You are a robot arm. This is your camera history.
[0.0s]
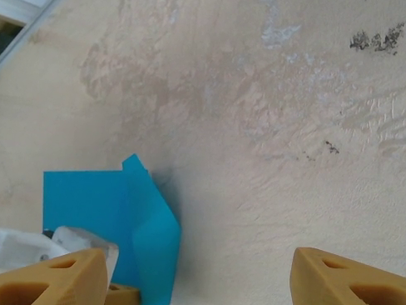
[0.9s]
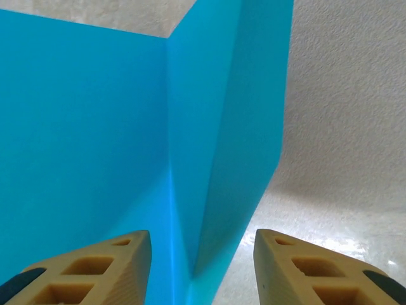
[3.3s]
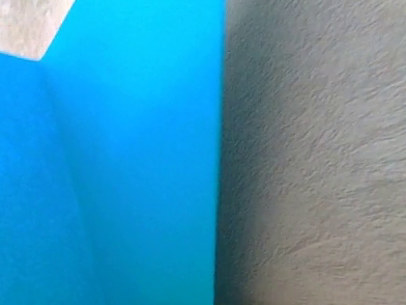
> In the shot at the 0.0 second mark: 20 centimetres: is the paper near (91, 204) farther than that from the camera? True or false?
true
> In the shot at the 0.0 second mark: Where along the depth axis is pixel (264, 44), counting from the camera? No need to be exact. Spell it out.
twenty-six centimetres
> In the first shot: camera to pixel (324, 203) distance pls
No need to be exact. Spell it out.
twenty-three centimetres
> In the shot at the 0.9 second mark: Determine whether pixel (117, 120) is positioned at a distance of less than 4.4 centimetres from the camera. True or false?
false
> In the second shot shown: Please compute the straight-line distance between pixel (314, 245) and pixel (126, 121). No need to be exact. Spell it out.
eight centimetres
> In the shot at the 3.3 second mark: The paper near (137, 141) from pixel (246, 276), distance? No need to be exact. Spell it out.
four centimetres
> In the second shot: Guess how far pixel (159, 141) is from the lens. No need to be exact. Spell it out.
twelve centimetres
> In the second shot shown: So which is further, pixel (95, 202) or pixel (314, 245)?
pixel (95, 202)
